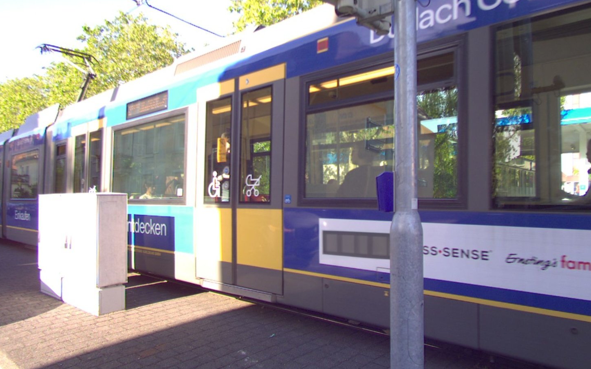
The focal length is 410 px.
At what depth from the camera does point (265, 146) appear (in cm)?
432

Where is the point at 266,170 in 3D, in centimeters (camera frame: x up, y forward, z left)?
(15, 428, 30)

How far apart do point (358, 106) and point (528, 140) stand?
12.2 ft

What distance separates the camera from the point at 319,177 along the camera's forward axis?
377 cm

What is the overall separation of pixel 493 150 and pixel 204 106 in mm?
3730

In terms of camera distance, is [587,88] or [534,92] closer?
[534,92]

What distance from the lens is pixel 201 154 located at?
502 centimetres

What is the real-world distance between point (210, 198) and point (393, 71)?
339cm

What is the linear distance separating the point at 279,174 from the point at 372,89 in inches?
52.3

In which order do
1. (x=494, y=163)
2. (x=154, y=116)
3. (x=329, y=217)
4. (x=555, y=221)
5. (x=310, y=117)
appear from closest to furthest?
(x=555, y=221), (x=494, y=163), (x=329, y=217), (x=154, y=116), (x=310, y=117)

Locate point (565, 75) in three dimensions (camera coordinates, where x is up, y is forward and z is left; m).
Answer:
(1.14, 4.42, -2.93)

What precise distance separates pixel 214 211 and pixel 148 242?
5.36ft

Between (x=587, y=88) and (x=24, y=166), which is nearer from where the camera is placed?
(x=587, y=88)

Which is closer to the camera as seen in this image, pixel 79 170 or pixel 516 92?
pixel 516 92

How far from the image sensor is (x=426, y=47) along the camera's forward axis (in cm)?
187

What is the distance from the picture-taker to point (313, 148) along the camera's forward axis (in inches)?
158

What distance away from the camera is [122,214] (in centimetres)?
487

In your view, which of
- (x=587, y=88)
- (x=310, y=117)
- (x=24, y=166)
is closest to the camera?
(x=587, y=88)

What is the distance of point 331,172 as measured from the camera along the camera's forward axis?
12.4ft

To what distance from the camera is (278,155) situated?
4.16 m

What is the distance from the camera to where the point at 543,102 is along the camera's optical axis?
8.19ft

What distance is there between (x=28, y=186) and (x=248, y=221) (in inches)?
344

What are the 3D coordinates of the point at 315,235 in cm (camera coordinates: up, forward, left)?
(-46, 378, -18)
